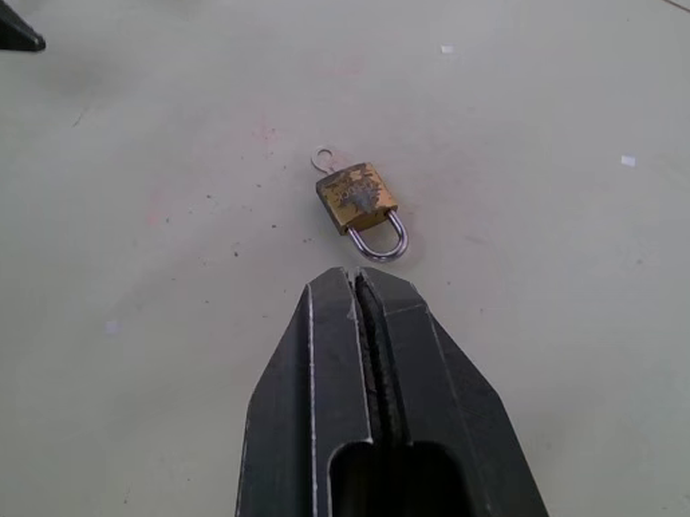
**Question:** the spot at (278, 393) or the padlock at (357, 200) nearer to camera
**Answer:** The spot at (278, 393).

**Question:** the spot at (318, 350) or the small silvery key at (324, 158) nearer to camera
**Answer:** The spot at (318, 350).

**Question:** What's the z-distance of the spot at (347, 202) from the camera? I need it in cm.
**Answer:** 19.8 centimeters.

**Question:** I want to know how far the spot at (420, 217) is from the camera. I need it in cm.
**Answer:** 20.8 centimeters.

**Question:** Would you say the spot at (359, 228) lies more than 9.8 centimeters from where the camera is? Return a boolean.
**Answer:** True

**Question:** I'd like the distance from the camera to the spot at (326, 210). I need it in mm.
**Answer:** 211 millimeters.

